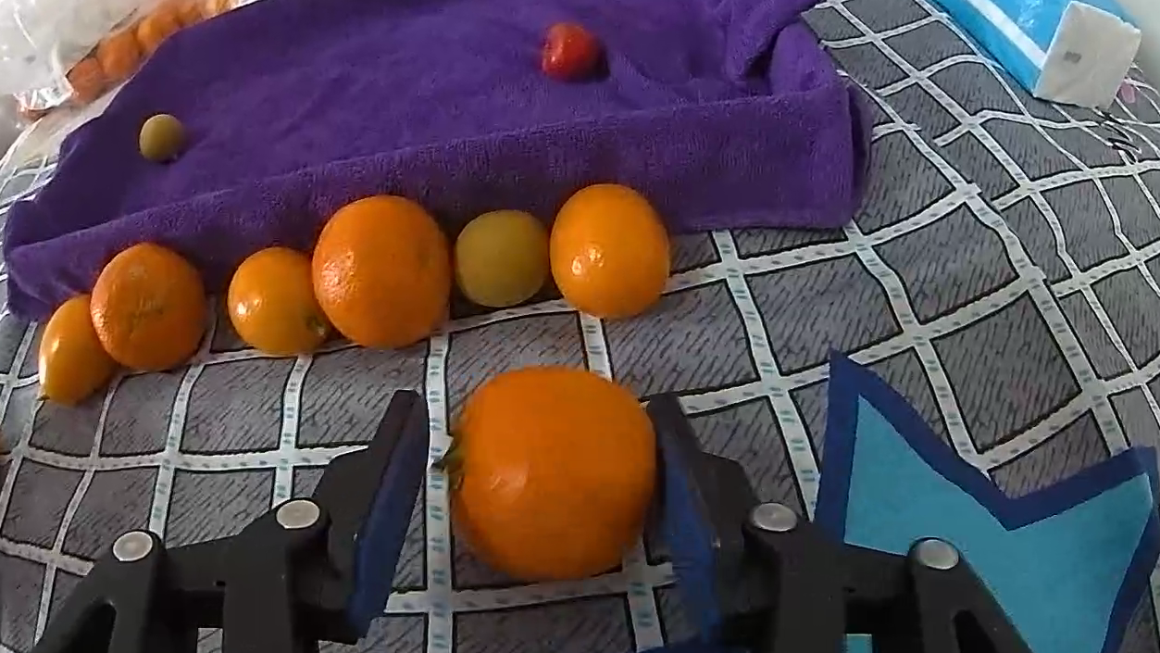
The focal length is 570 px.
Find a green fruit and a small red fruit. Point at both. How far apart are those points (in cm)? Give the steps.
Green fruit: at (162, 138), depth ≈ 23.5 cm
Small red fruit: at (568, 48), depth ≈ 21.2 cm
Offset across the image ≈ 20.0 cm
Depth offset = 23.5 - 21.2 = 2.3 cm
Distance = √(offset across the image² + depth offset²) = √(20.0² + 2.3²) = 20.1 cm
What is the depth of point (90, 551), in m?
0.113
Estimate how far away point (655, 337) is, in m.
0.142
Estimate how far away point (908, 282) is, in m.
0.135
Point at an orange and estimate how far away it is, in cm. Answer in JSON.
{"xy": [558, 470], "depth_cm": 8.8}
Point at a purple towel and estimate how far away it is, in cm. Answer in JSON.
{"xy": [430, 94], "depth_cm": 23.3}
